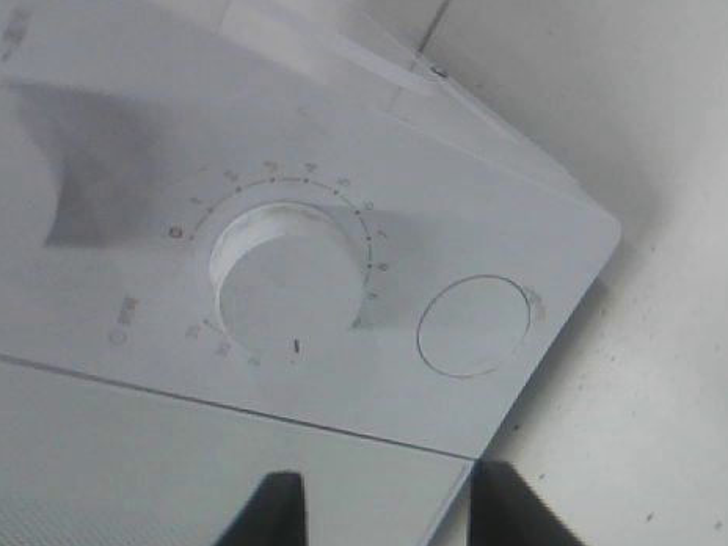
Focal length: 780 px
**Question:** Quick check: width of the round button at 476,323? Reply in plain English.
**Answer:** Close to 34 mm.

**Question:** Could you estimate how far the round button at 476,323 is from the camera? Reply in plain English.
**Answer:** Depth: 228 mm.

